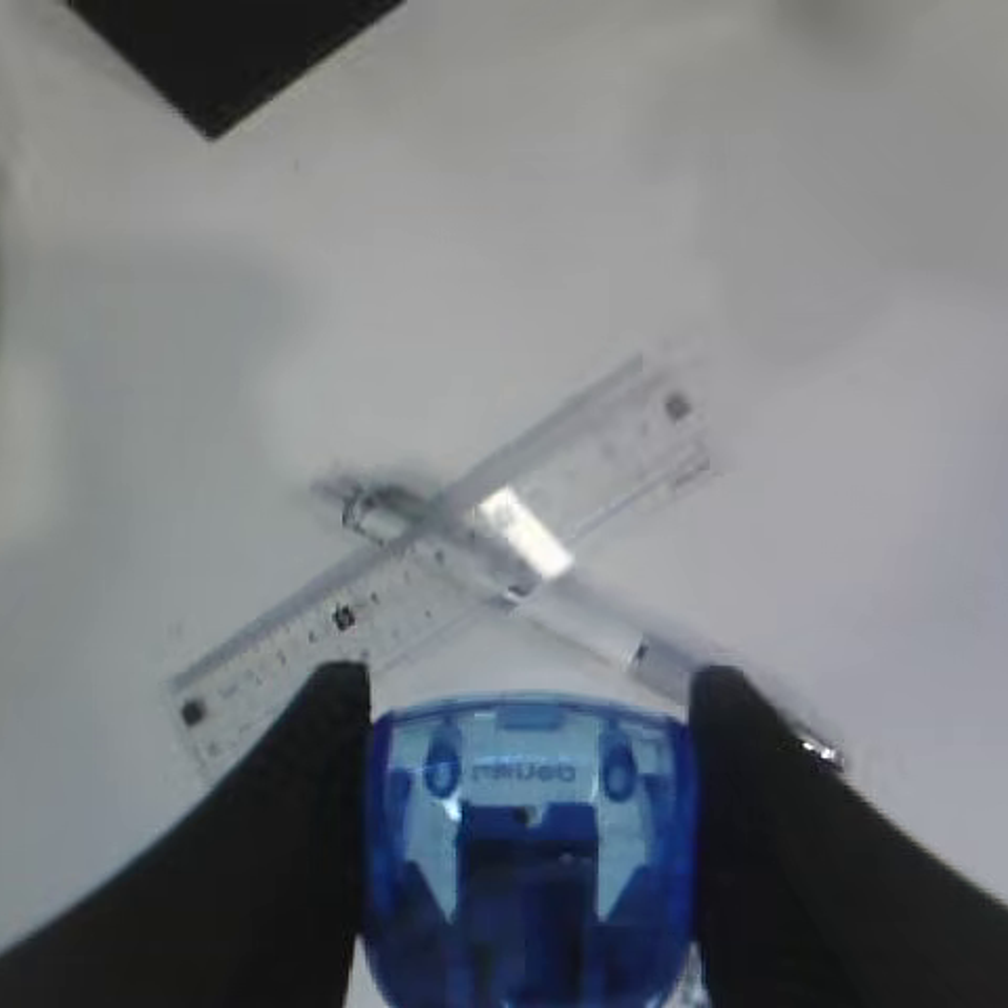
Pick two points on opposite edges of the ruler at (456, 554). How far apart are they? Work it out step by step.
True size ≈ 16.3 cm
Opposite edges: (179, 729), (701, 400)
Size in the image = √((701 − 179)² + (729 − 400)²) = 617 px
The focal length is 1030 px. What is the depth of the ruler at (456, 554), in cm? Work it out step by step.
Depth = focal length × true size / size in the image = 1030 × 16.3 / 617 = 27.2 cm
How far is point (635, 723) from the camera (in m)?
0.111
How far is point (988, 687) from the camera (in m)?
0.246
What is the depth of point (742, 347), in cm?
26.2
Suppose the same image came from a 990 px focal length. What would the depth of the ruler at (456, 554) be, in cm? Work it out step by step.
Depth = focal length × true size / size in the image = 990 × 16.3 / 617 = 26.2 cm
